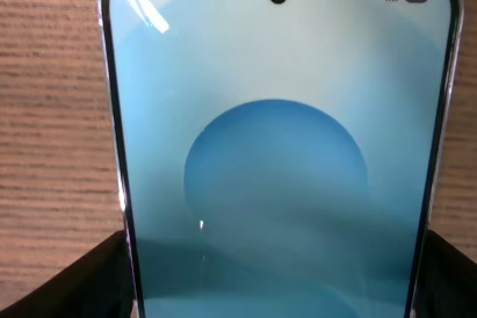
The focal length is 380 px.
To point the jaws dead-on at the phone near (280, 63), how much should they move horizontally and vertically in the gripper's frame? A rough figure will do. Don't use digits.
Answer: Right by zero centimetres, then up by five centimetres.
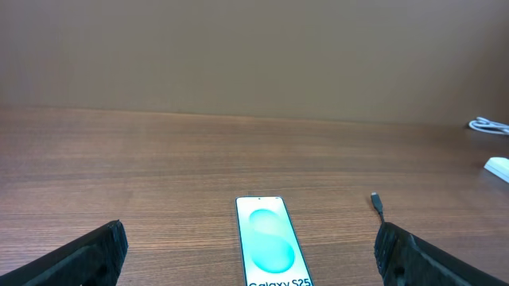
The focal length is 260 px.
To point the jaws dead-on at the phone, how much should they move horizontally and vertically in the gripper's frame? A rough figure will do. Don't use digits.
Answer: Right by two centimetres, then down by seventeen centimetres.
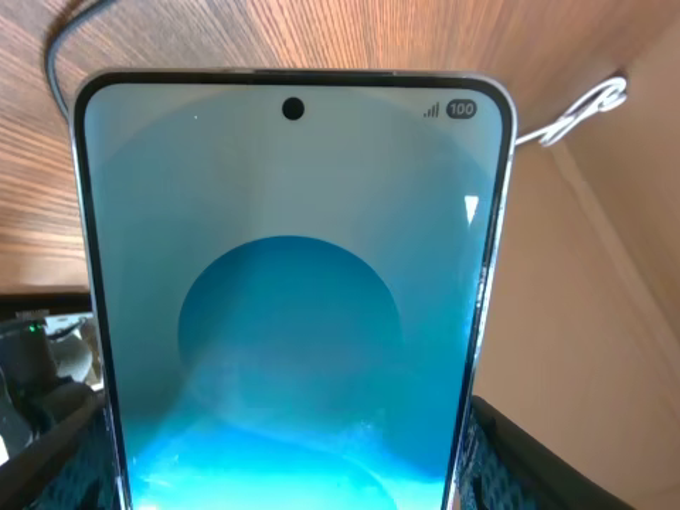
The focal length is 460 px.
To point the jaws dead-on at the phone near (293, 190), how much should they move horizontally and vertically in the gripper's frame? A rough figure will do. Don't use digits.
Answer: Right by zero centimetres, then up by five centimetres.
